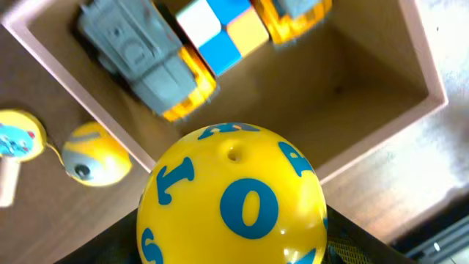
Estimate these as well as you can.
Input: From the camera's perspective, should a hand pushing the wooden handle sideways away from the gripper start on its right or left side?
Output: right
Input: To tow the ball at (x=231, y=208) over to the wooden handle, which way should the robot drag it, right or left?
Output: left
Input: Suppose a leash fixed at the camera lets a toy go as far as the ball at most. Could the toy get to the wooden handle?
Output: no
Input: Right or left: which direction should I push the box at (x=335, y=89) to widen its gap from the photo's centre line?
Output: right
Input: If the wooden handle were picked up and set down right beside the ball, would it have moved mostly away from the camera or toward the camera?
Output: toward the camera
